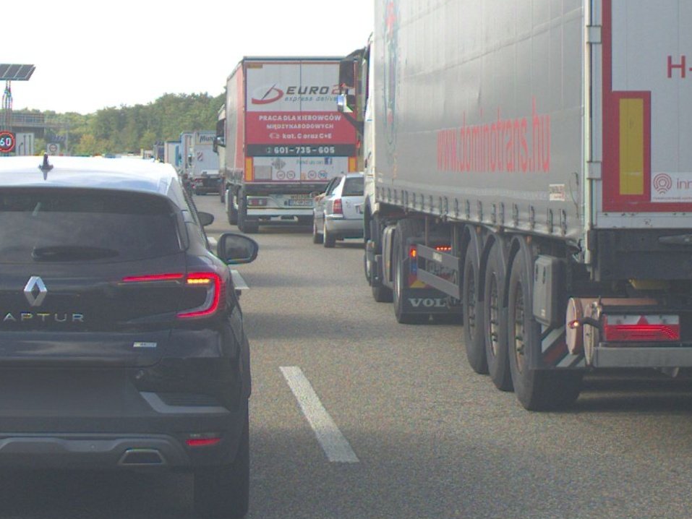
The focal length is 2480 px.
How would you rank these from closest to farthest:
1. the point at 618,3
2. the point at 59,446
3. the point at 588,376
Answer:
the point at 59,446
the point at 618,3
the point at 588,376

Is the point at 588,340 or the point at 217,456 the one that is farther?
the point at 588,340

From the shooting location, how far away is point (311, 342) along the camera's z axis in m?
21.1

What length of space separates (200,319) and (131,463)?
0.63m

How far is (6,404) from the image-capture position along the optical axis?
9859mm

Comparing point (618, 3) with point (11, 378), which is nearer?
point (11, 378)

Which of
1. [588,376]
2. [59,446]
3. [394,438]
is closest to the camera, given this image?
[59,446]

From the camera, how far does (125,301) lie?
9.92 m

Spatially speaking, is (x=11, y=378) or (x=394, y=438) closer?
(x=11, y=378)

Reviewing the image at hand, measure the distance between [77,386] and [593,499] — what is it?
3.31m

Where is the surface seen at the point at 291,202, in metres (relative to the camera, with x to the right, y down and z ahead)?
(-1.21, -1.25, 55.12)

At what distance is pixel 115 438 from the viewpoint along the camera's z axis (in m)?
9.84

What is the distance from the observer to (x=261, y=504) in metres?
10.2

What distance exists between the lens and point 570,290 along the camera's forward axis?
14.4 meters

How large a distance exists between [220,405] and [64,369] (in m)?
0.64

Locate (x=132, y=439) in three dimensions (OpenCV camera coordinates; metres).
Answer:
(-0.85, 0.71, 9.83)

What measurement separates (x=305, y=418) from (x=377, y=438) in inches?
38.2

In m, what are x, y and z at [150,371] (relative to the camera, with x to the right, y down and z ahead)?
(-0.78, 0.44, 9.90)

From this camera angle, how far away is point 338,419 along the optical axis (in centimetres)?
1506

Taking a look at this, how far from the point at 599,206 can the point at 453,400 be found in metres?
3.76

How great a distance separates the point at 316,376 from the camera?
18.1m

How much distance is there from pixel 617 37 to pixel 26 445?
423cm

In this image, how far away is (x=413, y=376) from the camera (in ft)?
59.8
